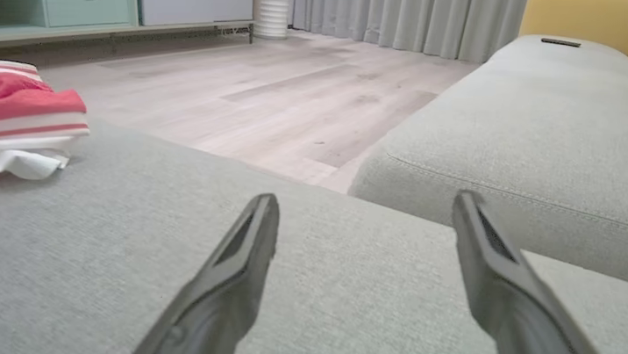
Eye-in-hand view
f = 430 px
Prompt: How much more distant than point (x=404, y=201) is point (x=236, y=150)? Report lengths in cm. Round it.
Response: 85cm

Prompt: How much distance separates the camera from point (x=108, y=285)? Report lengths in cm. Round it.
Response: 21cm

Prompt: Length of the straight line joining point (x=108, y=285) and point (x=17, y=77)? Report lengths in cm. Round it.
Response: 22cm

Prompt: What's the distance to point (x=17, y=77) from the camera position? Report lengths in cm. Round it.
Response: 34cm

